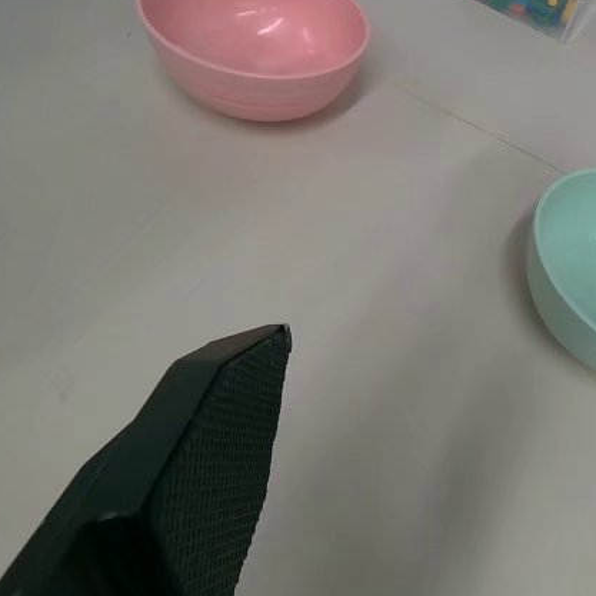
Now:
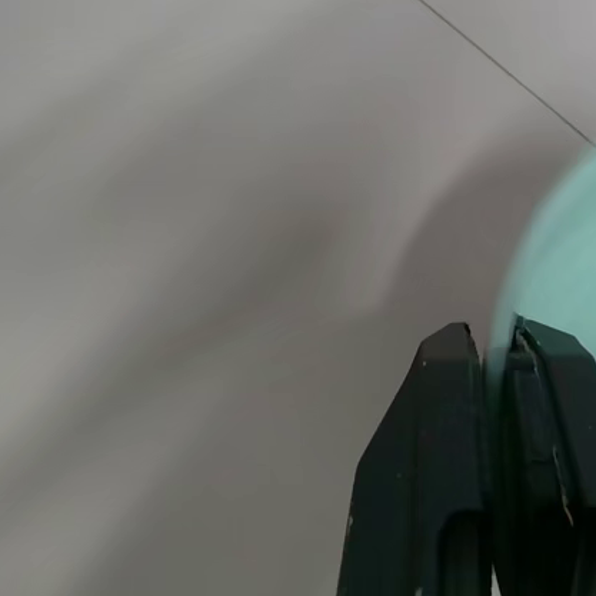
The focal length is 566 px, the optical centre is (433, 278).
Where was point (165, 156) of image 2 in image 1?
[374, 202]
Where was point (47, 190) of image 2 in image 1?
[337, 216]
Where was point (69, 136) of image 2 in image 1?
[340, 198]
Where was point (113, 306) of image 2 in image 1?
[365, 250]
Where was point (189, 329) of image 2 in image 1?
[392, 257]
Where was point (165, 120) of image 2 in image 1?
[371, 190]
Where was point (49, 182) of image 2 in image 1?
[337, 213]
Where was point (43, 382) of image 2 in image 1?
[347, 273]
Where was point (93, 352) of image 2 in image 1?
[361, 264]
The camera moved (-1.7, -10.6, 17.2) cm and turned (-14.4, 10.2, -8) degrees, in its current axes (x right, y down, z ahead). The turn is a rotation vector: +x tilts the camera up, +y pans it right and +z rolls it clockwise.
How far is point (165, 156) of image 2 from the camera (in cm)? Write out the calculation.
Same point in image 1: (374, 202)
Lens distortion: small
Without the rotation = (374, 202) rotated by (14.4, -10.2, 8) degrees = (284, 27)
Disparity in y = 27 − 156 = -129 px
Pixels from centre = 27 − 278 = -251 px
Depth = (focal length × move down − pixels from centre × move ahead) / disparity = (566 × (-10.6) − (-251) × 17.2) / (-129) = (-5999.6 − (-4317.2)) / (-129) = -1682.4 / (-129) = 13.0 cm
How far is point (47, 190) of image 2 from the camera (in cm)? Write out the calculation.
Same point in image 1: (337, 216)
Lens distortion: small
Without the rotation = (337, 216) rotated by (14.4, -10.2, 8) degrees = (240, 35)
Disparity in x = 240 − 47 = 193 px
Pixels from centre = 240 − 433 = -193 px
Depth = (focal length × move right − pixels from centre × move ahead) / disparity = (566 × (-1.7) − (-193) × 17.2) / 193 = (-962.2 − (-3319.6)) / 193 = 2357.4 / 193 = 12.2 cm
